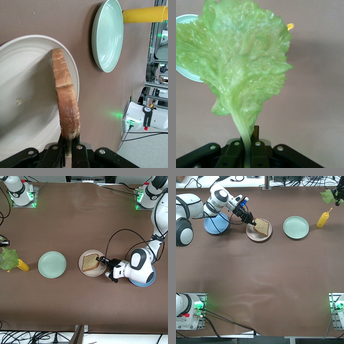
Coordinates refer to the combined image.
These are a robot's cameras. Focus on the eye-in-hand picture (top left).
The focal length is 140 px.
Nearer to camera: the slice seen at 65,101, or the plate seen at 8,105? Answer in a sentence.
Measured from the camera, the closer of the slice seen at 65,101 and the plate seen at 8,105 is the slice.
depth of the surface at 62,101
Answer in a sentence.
The surface at 62,101 lies at roughly 11.8 cm from the camera.
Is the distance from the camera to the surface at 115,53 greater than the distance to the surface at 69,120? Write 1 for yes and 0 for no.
1
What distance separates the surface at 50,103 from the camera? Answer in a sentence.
The surface at 50,103 lies at roughly 24.5 cm from the camera.
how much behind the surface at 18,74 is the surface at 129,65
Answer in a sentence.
From the viewpoint, the surface at 129,65 is farther than the surface at 18,74 by approximately 57.5 cm.
